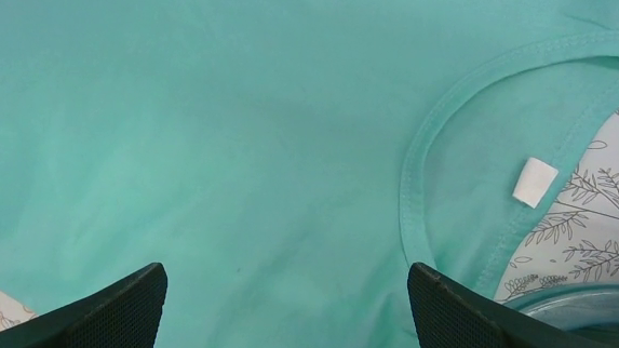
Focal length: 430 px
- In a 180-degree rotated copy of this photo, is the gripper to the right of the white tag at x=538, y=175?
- Yes.
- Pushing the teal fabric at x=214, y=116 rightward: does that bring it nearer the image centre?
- Yes.
